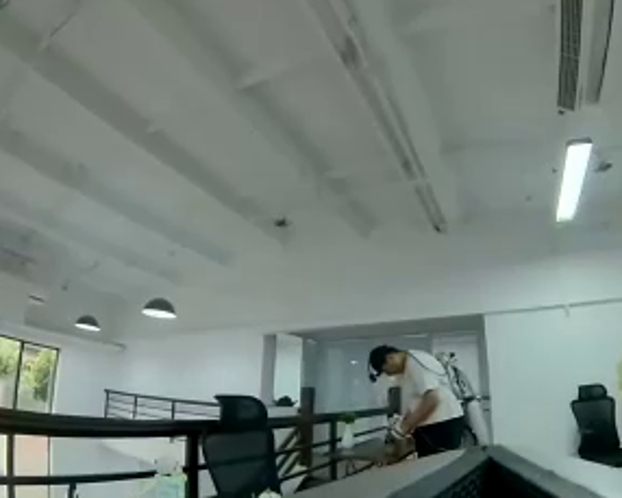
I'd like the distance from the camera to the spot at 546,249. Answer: Measured from the camera, the spot at 546,249 is 11.2 ft away.
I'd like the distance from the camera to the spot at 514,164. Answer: Measured from the camera, the spot at 514,164 is 9.8 ft away.
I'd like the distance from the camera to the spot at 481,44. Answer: Measured from the camera, the spot at 481,44 is 6.6 ft away.
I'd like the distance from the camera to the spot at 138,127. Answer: Measured from the camera, the spot at 138,127 is 11.8 ft away.
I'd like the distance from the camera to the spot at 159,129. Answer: Measured from the camera, the spot at 159,129 is 12.1 ft away.
